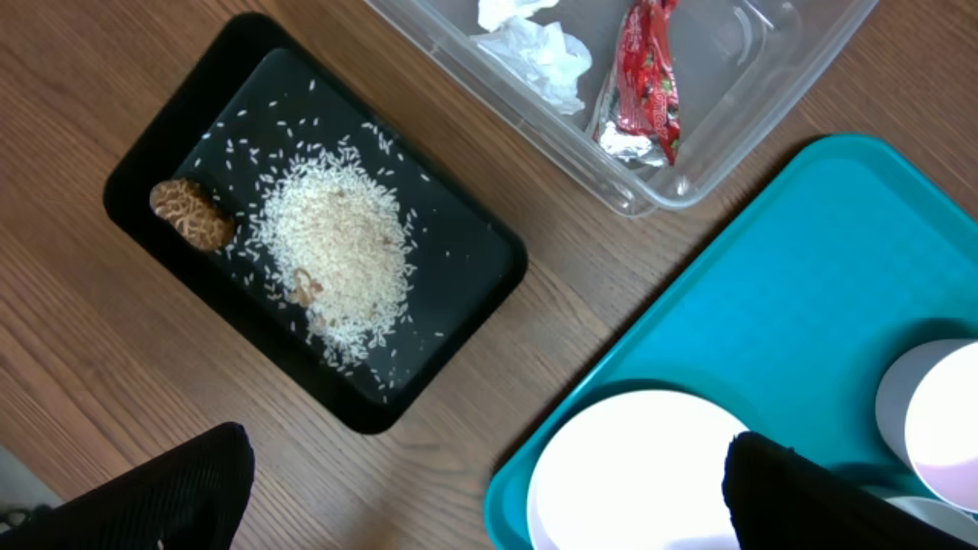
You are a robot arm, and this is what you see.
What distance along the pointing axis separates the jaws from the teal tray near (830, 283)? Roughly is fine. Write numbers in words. Two hundred sixty millimetres
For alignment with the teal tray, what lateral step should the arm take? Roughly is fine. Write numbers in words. Right two hundred fifty-five millimetres
